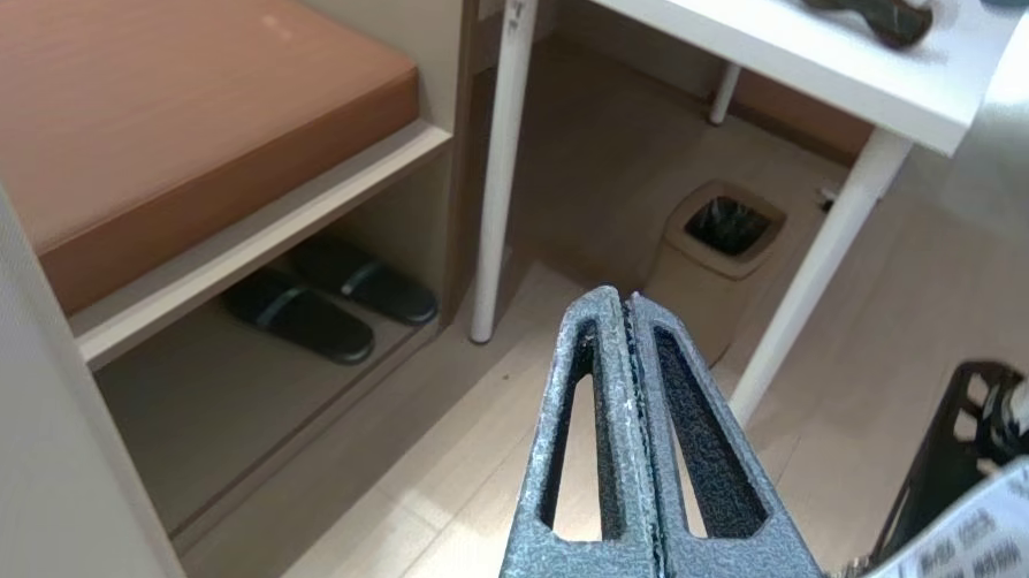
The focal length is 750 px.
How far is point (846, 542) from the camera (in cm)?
120.9
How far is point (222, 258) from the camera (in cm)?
80.9
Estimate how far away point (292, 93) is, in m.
0.88
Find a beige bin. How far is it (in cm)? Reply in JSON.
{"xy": [723, 226], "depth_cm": 126.5}
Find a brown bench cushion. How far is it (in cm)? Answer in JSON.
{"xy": [170, 93], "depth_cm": 83.6}
